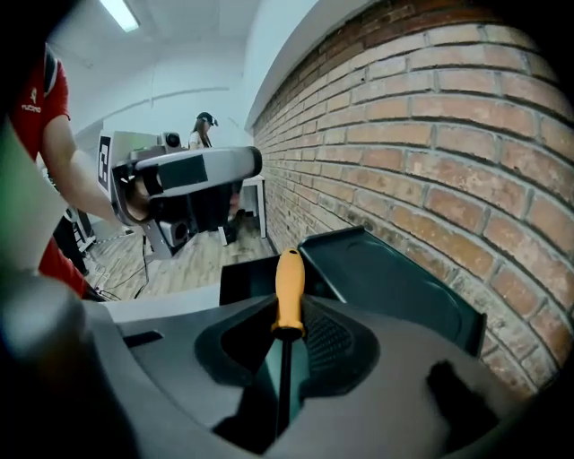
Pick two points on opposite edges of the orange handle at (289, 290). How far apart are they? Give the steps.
Physical size ≈ 2.2 cm
Edge pixels: (276, 289), (302, 291)
Apparent size = √((302 - 276)² + (291 - 289)²) = 26 px
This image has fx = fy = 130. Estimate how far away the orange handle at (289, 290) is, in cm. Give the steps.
Distance from the camera = focal length × physical size / apparent size = 130 × 2.2 / 26 = 11.0 cm
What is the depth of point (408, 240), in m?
0.241
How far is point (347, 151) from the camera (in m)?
0.359
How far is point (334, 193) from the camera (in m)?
0.457
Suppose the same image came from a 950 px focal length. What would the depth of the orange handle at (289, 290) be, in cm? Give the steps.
Distance from the camera = focal length × physical size / apparent size = 950 × 2.2 / 26 = 80.4 cm
